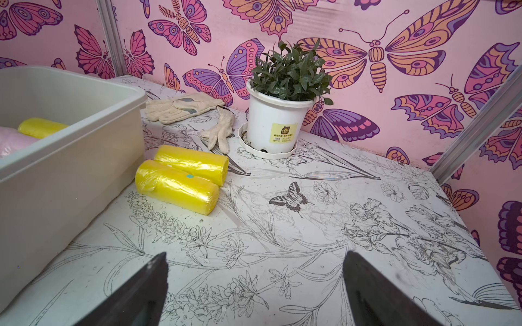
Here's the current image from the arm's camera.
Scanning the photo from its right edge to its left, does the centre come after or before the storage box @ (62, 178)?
before
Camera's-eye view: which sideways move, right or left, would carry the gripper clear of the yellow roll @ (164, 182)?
right
